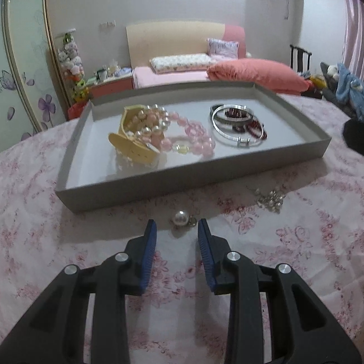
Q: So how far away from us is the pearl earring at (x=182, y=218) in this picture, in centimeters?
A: Around 12.9 centimeters
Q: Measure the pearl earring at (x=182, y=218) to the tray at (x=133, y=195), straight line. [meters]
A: Around 0.045 meters
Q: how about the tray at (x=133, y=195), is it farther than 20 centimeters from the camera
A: No
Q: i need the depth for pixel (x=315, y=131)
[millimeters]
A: Around 188 millimeters
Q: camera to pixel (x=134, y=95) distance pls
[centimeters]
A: Around 25.9 centimeters
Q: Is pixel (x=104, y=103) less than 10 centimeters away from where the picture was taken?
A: No
